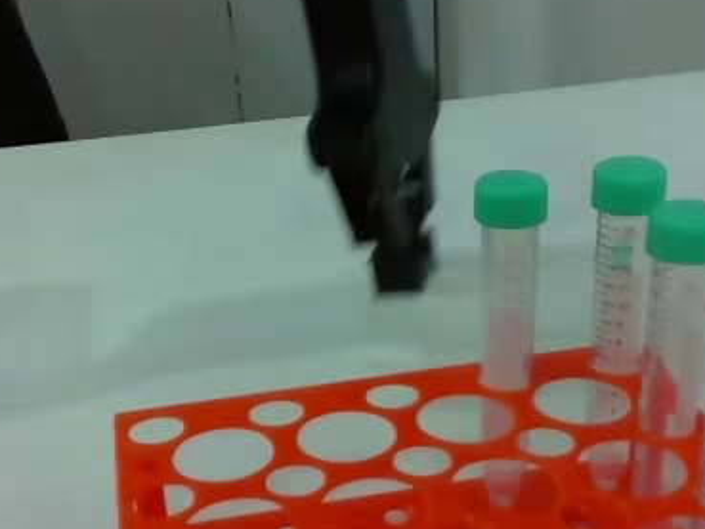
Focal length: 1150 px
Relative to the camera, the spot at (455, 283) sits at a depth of 58.1 cm.
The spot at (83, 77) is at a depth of 219.0 cm.
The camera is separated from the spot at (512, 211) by 31.8 cm.
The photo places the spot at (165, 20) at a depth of 216.9 cm.
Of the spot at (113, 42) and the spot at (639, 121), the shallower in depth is the spot at (639, 121).
